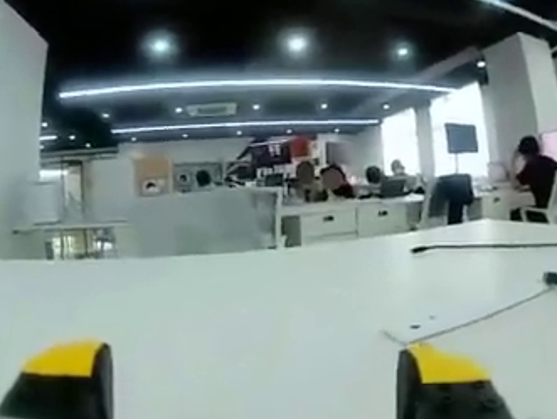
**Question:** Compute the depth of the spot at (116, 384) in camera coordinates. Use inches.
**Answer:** 10.2

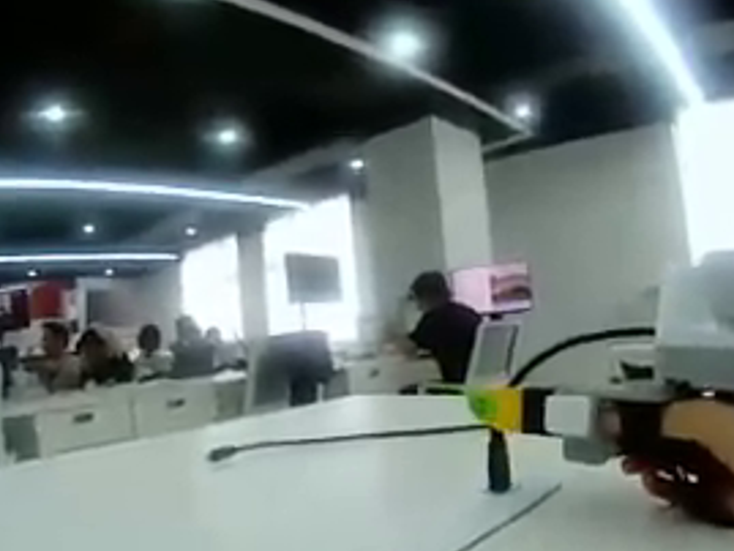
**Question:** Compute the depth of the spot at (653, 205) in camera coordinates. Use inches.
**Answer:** 186.7

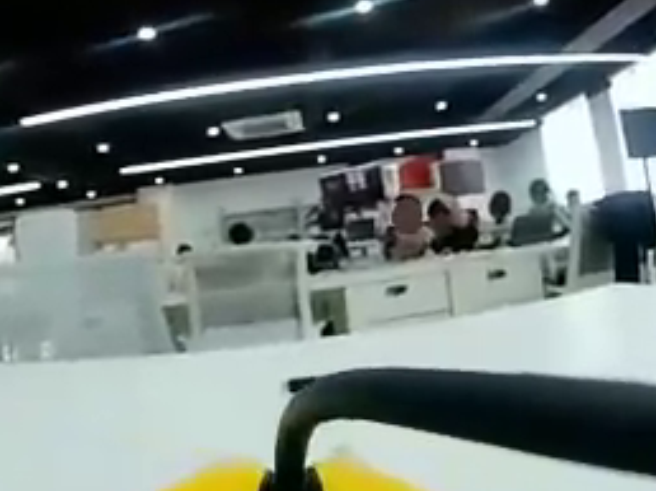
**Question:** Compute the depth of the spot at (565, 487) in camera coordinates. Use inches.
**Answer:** 8.3

